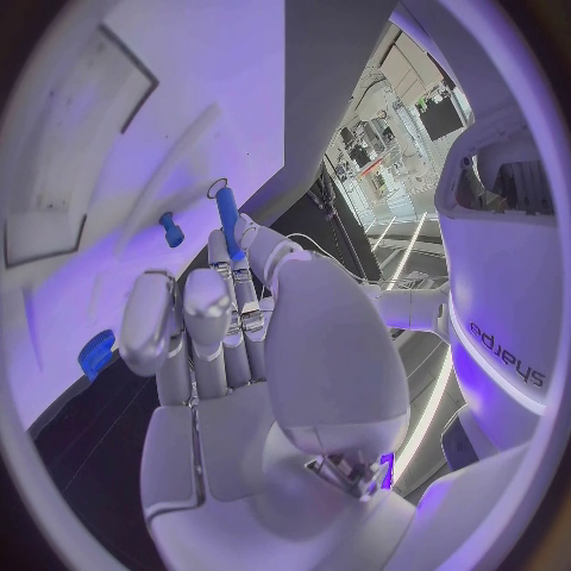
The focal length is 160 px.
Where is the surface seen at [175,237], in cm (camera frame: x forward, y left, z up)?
(9.9, 7.5, 2.7)

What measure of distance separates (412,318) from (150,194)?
1.653 feet

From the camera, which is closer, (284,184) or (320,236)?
(284,184)

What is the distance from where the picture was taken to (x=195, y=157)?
8.4 cm

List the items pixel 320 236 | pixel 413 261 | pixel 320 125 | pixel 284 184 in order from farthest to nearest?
pixel 413 261, pixel 320 236, pixel 284 184, pixel 320 125

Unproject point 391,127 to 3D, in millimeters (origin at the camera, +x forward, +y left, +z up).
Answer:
(1550, -1638, 1822)

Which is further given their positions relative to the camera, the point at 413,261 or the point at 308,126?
the point at 413,261

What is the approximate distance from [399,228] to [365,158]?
2.439m

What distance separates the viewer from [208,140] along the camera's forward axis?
8.2cm

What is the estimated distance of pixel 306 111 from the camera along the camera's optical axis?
129mm

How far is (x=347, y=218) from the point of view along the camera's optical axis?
53.49 inches

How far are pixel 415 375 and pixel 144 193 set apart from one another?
3.718 m

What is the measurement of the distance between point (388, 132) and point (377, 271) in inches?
90.13

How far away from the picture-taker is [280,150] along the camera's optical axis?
166mm

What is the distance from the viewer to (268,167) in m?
0.182

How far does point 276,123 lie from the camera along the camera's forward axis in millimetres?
117

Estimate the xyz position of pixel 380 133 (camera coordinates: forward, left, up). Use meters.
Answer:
(2.039, -1.804, 2.158)

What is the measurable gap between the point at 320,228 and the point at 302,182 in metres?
0.265

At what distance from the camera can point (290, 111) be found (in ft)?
0.373

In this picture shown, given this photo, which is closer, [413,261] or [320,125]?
[320,125]

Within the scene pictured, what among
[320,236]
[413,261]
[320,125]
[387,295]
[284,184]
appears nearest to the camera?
[320,125]

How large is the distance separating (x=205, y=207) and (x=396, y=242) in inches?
198.50

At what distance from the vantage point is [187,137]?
2.62 inches
